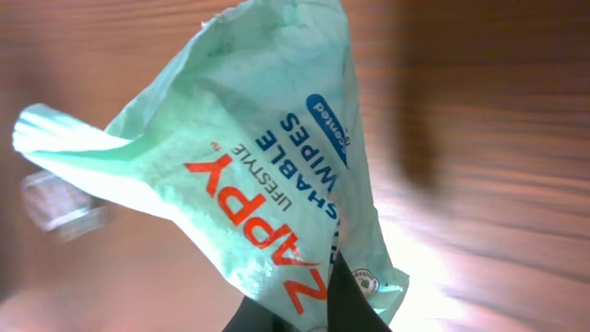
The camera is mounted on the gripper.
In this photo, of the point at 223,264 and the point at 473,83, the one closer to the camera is the point at 223,264.
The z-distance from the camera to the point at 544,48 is 108 mm.
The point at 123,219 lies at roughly 266 mm from the camera.
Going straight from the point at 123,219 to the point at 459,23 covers 284 mm.
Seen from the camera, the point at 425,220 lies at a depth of 142 mm.
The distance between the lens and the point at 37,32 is 262 mm.
